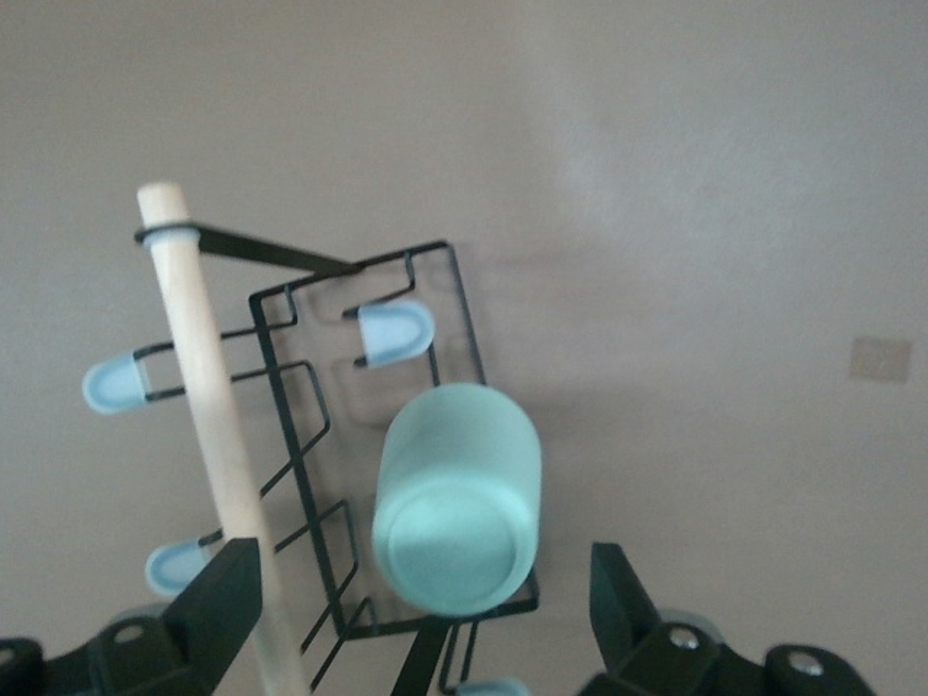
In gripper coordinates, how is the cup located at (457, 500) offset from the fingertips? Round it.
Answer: 1 cm right, 1 cm up and 2 cm forward in the gripper frame.
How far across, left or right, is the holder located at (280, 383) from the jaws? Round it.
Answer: About 10 cm left, I think.
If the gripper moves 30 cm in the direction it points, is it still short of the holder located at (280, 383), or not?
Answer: nope
